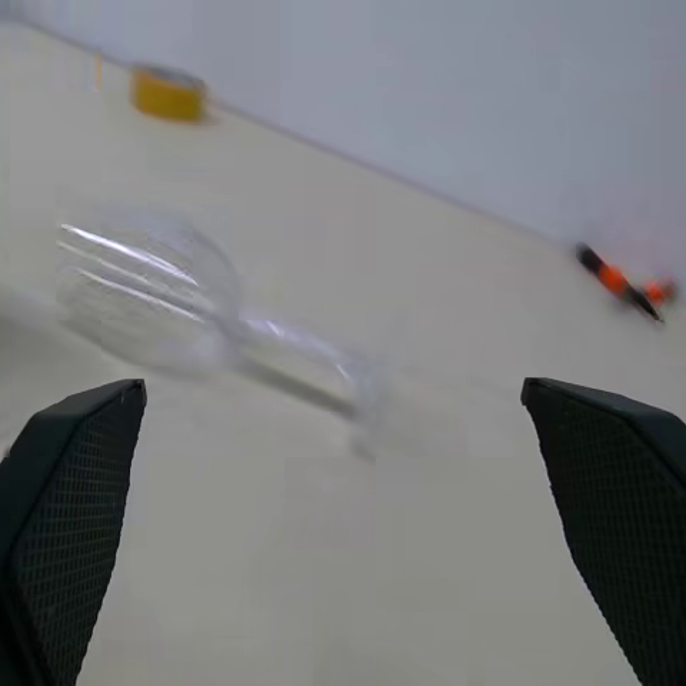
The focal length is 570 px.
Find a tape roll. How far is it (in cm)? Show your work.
Location: (167, 93)
Edges: (132, 88), (204, 99)
Span in pixels = sqrt((204 - 132)^2 + (99 - 88)^2) = 73 px
True span ≈ 8.6 cm
Distance = focal length * true span / span in pixels = 570 * 8.6 / 73 = 67.2 cm
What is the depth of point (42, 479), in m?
0.065
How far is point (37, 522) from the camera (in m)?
0.061
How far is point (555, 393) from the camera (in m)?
0.093
